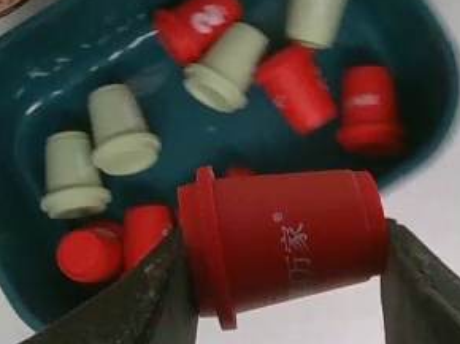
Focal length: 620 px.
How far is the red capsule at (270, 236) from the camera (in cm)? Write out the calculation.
True size ~ 4.3 cm
Opposite edges: (188, 255), (383, 211)
Size in the image = sqrt((383 - 188)**2 + (255 - 211)**2) = 200 px
Distance from the camera = focal length * true size / size in the image = 620 * 4.3 / 200 = 13.3 cm
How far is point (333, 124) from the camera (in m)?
0.352
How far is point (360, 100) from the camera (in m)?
0.327
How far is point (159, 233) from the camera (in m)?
0.328
